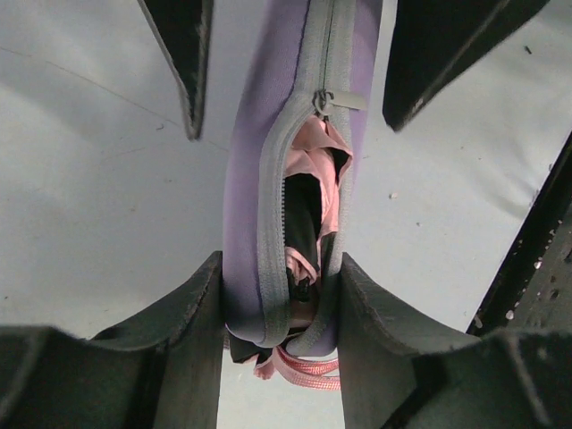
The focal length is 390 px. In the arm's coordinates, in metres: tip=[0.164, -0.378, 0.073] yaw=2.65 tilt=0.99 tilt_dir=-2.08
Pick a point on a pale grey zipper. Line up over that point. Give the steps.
Pale grey zipper: at (322, 94)
Where the gripper would land: (285, 264)
Offset right in the image ~ 0.010 m
Offset up in the image ~ 0.051 m
Image right, in the arm's axes = (cos(yaw), sin(yaw)) = (cos(2.65), sin(2.65)) = (-0.882, 0.472)
Image up, in the arm's axes = (-sin(yaw), cos(yaw)) = (-0.472, -0.882)
Move = offset right * image right + offset up * image up = 0.010 * (-0.882, 0.472) + 0.051 * (-0.472, -0.882) = (-0.033, -0.040) m
New position = tip + move = (0.164, -0.378) + (-0.033, -0.040) = (0.131, -0.418) m
Length of the move = sqrt((-0.033)**2 + (-0.040)**2) = 0.052 m
Lined up before moving (within 0.02 m)? 0.052 >= 0.02, so no
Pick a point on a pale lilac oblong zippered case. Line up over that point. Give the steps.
Pale lilac oblong zippered case: at (311, 67)
Where the gripper would land: (285, 264)
Offset right in the image ~ 0.007 m
Offset up in the image ~ 0.058 m
Image right, in the arm's axes = (cos(yaw), sin(yaw)) = (cos(2.65), sin(2.65)) = (-0.882, 0.472)
Image up, in the arm's axes = (-sin(yaw), cos(yaw)) = (-0.472, -0.882)
Move = offset right * image right + offset up * image up = 0.007 * (-0.882, 0.472) + 0.058 * (-0.472, -0.882) = (-0.034, -0.048) m
New position = tip + move = (0.164, -0.378) + (-0.034, -0.048) = (0.130, -0.426) m
Length of the move = sqrt((-0.034)**2 + (-0.048)**2) = 0.059 m
Lined up before moving (within 0.02 m)? 0.059 >= 0.02, so no
